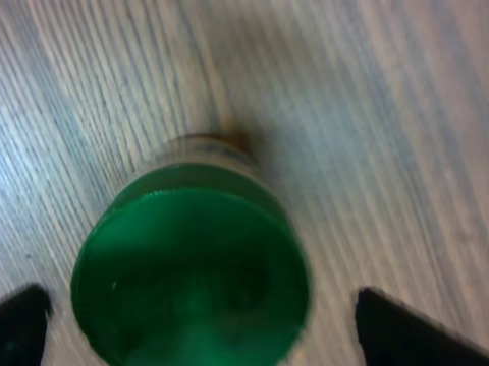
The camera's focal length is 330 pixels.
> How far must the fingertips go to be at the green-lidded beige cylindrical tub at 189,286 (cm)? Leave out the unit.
1.0
